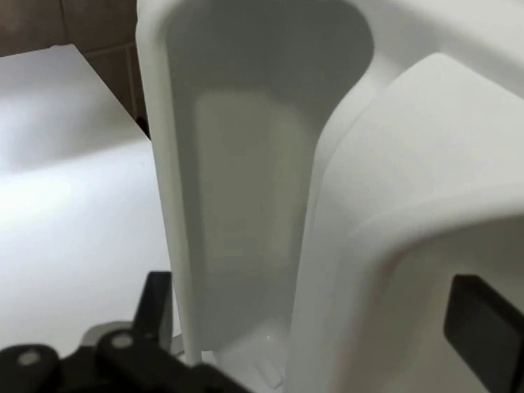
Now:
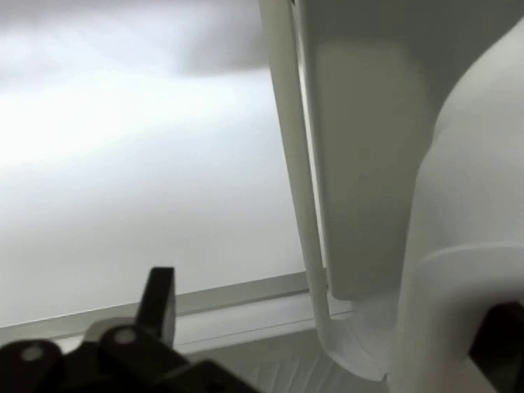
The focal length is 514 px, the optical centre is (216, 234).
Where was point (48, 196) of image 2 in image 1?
out of view
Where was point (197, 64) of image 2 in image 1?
[24, 159]
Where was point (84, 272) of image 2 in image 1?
out of view
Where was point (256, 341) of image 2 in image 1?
out of view
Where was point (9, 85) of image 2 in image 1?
out of view
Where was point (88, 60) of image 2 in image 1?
out of view
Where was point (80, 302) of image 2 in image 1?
out of view
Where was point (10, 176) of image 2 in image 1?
out of view
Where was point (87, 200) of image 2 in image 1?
out of view
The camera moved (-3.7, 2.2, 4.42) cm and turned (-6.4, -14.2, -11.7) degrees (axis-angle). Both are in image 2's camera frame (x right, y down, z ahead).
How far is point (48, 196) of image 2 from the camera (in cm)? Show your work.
Match in image 1: out of view, so can't triangulate
Depth: about 79.1 cm
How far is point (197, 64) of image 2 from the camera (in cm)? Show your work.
Match in image 1: (24, 159)
Lens distortion: small
Corrected for the turn = (24, 159) rotated by (6.4, 14.2, 11.7) degrees = (180, 81)
Parallax in x = 180 - 197 = -17 px
Pixels from centre = 180 - 216 = -36 px
Depth = (focal length * move right - pixels from centre * move ahead) / parallax = (514 * (-3.7) - (-36) * 4.42) / (-17) = (-1901.8 - (-159.12)) / (-17) = -1742.68 / (-17) = 102.5 cm
